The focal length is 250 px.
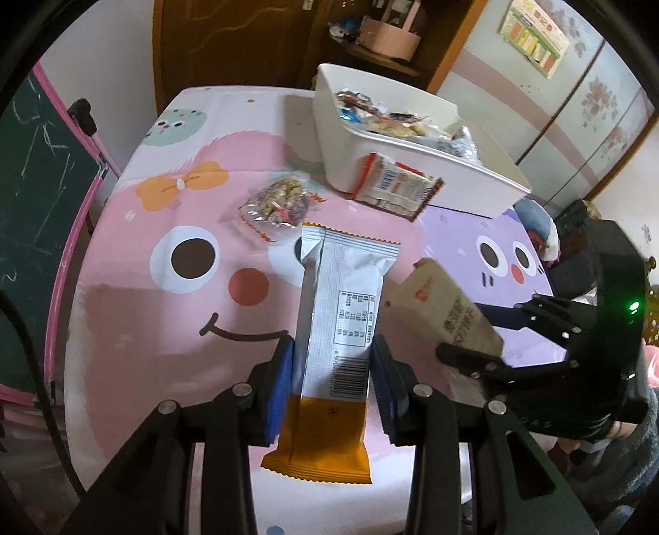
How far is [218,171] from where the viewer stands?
251 mm

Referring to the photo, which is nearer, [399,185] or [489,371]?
[489,371]

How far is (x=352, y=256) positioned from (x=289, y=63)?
4.855 ft

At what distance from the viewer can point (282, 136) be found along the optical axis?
307 millimetres

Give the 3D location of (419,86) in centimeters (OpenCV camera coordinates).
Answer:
(34.8, -73.3, 71.2)

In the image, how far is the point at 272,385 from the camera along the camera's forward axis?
81mm

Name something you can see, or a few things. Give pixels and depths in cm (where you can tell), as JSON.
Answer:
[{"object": "green chalkboard", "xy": [37, 185]}, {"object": "clear nut bag", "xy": [276, 205]}, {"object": "white bin", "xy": [412, 164], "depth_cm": 23.5}, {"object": "wooden shelf", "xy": [382, 59]}]

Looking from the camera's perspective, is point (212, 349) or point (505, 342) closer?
point (212, 349)

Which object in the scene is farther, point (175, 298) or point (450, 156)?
point (450, 156)

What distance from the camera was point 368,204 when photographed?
279 mm

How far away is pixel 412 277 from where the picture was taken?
0.184 meters

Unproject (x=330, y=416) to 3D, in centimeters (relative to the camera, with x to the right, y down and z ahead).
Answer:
(0.1, 5.9, 9.8)

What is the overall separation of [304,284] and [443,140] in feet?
0.878

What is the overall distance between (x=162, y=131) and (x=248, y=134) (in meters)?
0.138

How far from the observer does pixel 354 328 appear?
11.2 centimetres

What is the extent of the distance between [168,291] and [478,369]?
0.787 feet

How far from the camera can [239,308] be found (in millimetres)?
191

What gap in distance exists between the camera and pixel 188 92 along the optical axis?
0.333m
